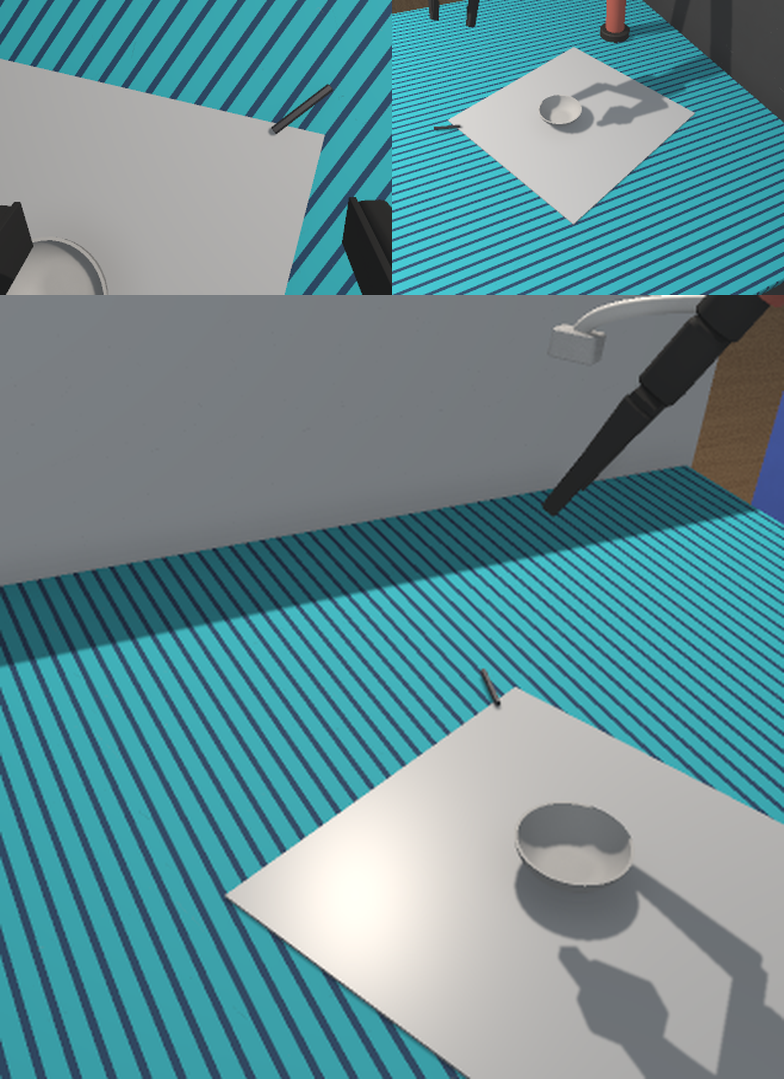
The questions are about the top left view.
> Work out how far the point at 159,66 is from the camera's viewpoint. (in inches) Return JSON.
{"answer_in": 14.9}
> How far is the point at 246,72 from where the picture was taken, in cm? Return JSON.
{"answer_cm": 36.4}
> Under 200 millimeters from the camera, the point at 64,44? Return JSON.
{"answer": false}
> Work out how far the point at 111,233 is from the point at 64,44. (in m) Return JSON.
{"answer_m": 0.179}
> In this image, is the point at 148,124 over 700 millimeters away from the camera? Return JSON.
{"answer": false}
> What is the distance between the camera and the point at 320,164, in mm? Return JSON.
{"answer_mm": 351}
